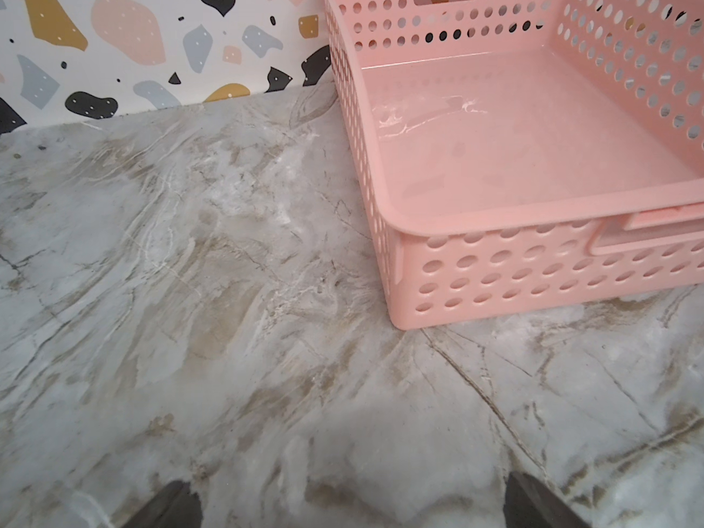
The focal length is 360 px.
the pink basket at (604, 137) left/right of gripper:
right
the pink basket at (604, 137) distance from viewpoint:
287 millimetres
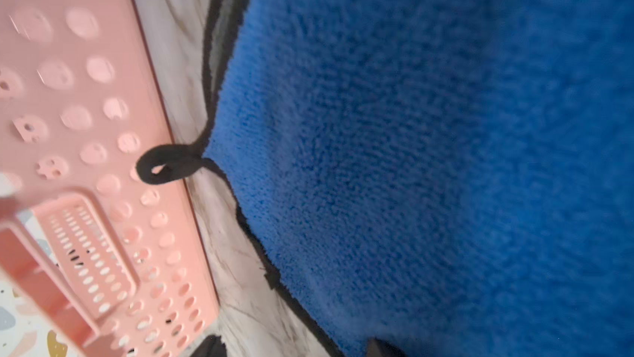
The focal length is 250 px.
the pink perforated basket at (53, 116) left/right of gripper:
left
the pink perforated basket at (53, 116) distance from viewpoint:
95 millimetres
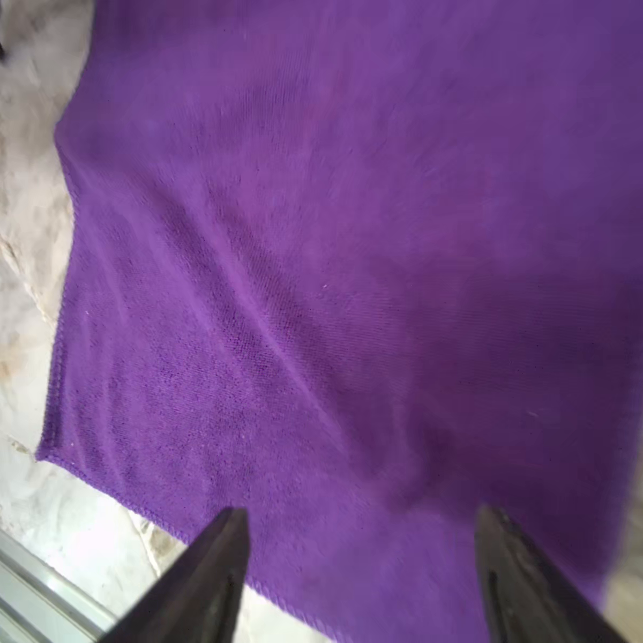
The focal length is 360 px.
the cloth at (383, 193) distance from viewpoint:
140 millimetres
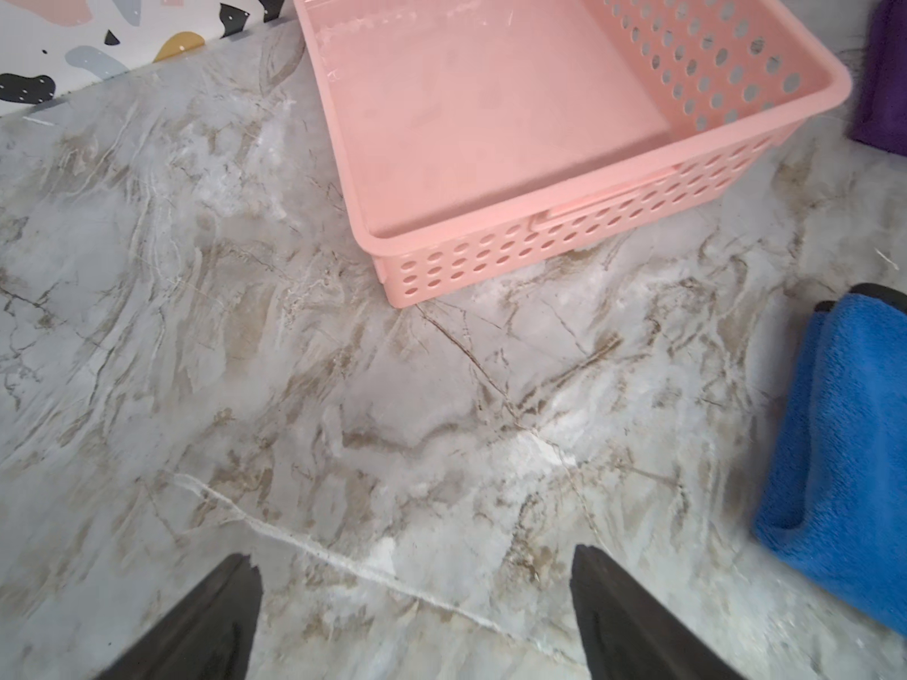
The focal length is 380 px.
the pink basket at (530, 126) distance from viewpoint:
291 millimetres
